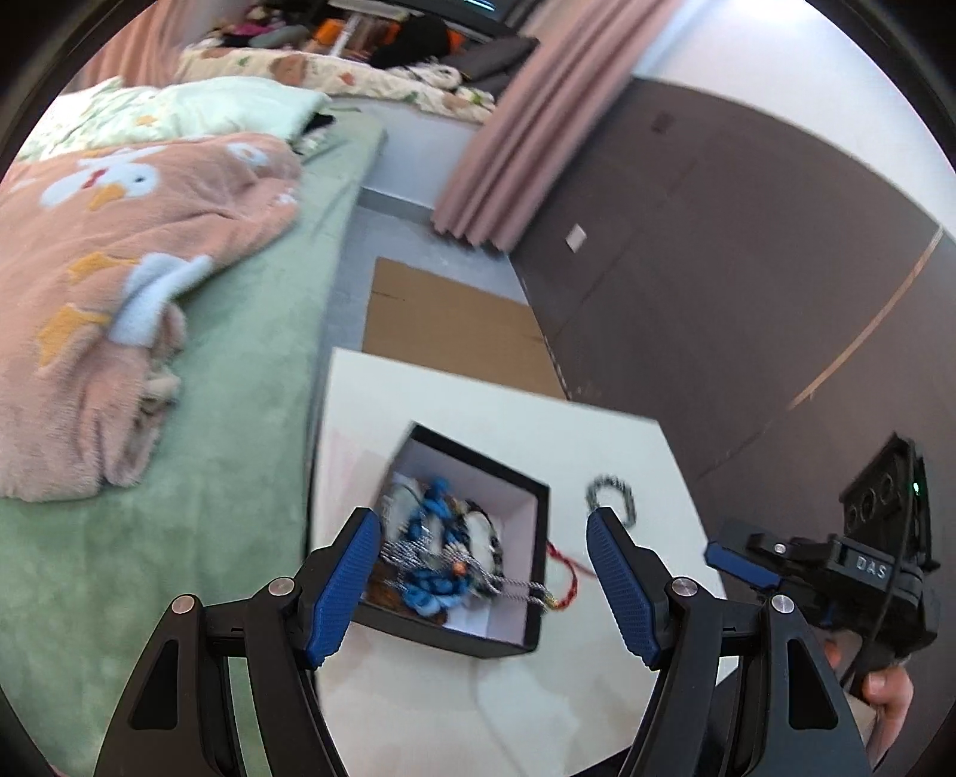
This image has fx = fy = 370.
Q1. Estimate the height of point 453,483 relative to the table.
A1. 0.9 in

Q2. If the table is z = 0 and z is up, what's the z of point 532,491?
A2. 1.9 in

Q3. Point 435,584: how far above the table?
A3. 1.3 in

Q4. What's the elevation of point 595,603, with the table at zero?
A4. 0.0 in

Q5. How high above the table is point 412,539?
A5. 0.9 in

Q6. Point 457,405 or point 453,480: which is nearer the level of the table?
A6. point 457,405

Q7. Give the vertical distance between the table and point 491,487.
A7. 1.3 in

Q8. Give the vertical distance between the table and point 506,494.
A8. 1.3 in

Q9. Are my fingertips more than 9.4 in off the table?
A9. no

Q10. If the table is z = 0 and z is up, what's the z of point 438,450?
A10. 1.9 in

